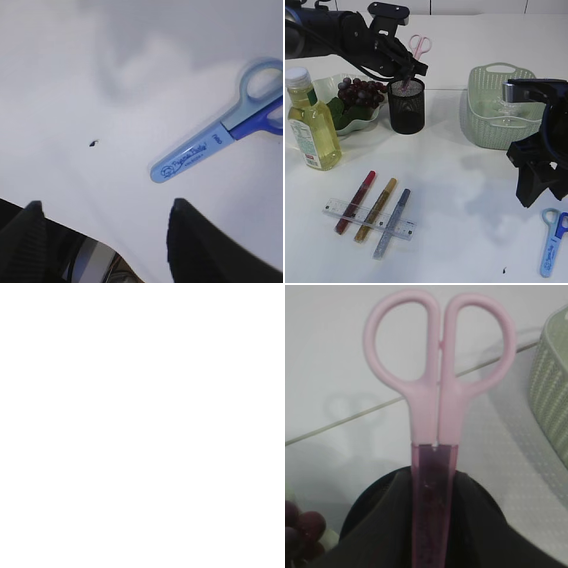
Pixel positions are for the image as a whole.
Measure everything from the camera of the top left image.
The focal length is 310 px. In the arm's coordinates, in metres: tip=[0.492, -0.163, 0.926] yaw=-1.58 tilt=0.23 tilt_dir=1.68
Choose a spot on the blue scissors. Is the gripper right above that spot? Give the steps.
Blue scissors: pixel (228, 132)
Going straight down, the gripper lands at: (141, 101)
Error right in the picture ≈ 0.063 m
Error up in the picture ≈ -0.015 m
Picture right, in the arm's axes = (cos(yaw), sin(yaw)) = (cos(-1.58), sin(-1.58)) = (-0.009, -1.000)
Picture up, in the arm's axes = (-sin(yaw), cos(yaw)) = (1.000, -0.009)
Move = error right × picture right + error up × picture up = 0.063 × (-0.009, -1.000) + (-0.015) × (1.000, -0.009) = (-0.016, -0.063) m
New position = tip + move = (0.492, -0.163) + (-0.016, -0.063) = (0.476, -0.226) m
Distance to move = √((-0.016)² + (-0.063)²) = 0.065 m
Lined up (within 0.02 m)? 0.065 ≥ 0.02, so no
